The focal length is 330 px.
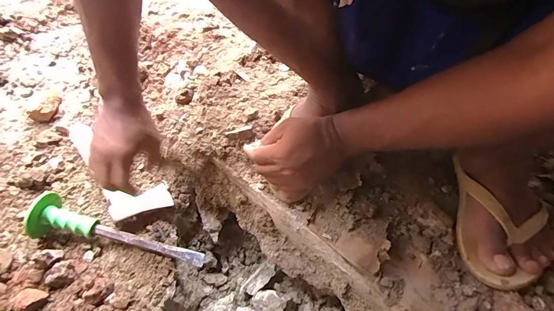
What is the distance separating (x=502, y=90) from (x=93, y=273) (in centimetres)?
58.5

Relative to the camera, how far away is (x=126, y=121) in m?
0.463

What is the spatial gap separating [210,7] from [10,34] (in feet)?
1.915

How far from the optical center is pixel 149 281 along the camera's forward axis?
1.727 ft

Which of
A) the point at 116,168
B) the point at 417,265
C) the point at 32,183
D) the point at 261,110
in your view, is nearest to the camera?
the point at 417,265

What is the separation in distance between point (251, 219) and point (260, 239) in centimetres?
3.5

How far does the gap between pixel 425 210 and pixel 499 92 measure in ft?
0.785

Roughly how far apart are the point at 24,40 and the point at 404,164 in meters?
1.077

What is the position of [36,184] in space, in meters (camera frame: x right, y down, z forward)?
(-0.449, 0.054, 0.616)

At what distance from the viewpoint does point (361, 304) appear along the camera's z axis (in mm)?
479

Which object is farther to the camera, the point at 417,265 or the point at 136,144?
the point at 136,144

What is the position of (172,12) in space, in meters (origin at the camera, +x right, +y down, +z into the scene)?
(-0.252, -0.344, 0.795)

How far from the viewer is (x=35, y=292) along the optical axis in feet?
1.568

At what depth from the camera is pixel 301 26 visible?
1.060 ft

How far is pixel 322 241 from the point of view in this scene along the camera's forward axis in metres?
0.463

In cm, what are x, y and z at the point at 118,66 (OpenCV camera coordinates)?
(-21.1, -11.8, 43.9)

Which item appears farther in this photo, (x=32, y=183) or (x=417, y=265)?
(x=32, y=183)

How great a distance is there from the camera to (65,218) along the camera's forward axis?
1.792 feet

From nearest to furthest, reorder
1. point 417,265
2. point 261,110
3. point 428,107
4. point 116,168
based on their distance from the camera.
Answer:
point 428,107 < point 417,265 < point 116,168 < point 261,110

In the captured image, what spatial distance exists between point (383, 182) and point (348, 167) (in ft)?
0.179

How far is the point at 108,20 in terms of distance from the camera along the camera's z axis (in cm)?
40.9

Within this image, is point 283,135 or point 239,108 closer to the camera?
point 283,135

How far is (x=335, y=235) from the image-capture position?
45.1 centimetres
